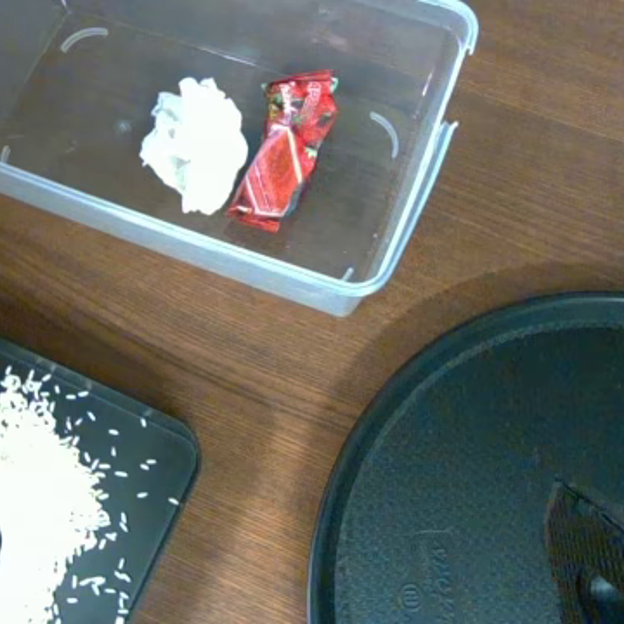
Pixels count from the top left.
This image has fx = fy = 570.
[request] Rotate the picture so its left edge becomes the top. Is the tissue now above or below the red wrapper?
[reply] above
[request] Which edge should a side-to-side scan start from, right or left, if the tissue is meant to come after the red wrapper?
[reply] right
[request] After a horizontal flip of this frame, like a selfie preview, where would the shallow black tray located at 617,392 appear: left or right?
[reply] left
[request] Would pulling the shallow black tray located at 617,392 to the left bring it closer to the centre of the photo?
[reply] yes
